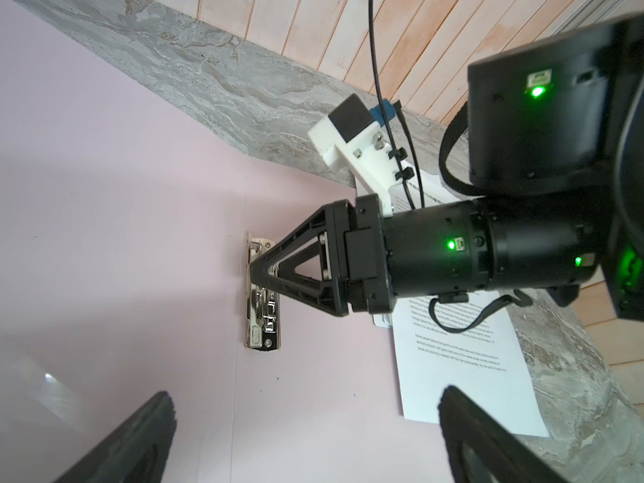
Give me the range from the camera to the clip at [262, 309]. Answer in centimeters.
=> Around 22.0 cm
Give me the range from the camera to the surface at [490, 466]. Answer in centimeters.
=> Around 6.9 cm
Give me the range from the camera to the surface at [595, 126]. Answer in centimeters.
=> Around 12.1 cm
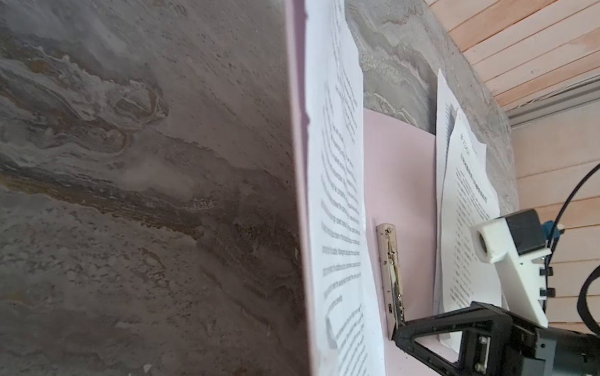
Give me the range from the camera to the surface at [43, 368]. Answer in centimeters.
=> Around 13.2 cm
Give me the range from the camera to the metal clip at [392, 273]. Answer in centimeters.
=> Around 31.2 cm
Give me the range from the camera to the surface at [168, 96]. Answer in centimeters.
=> Around 19.7 cm
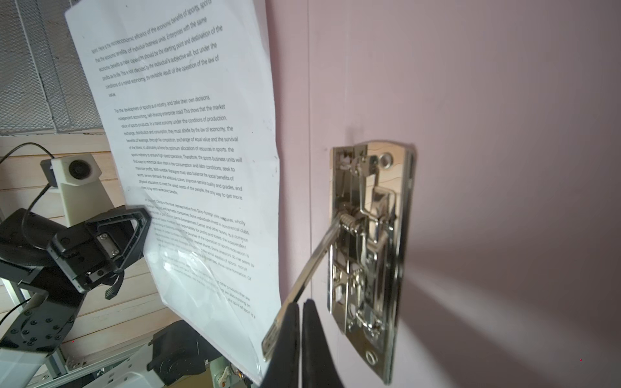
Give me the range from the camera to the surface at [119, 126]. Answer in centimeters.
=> Around 20.4 cm
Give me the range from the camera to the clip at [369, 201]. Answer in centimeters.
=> Around 8.7 cm
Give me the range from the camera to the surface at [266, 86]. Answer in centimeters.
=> Around 11.5 cm
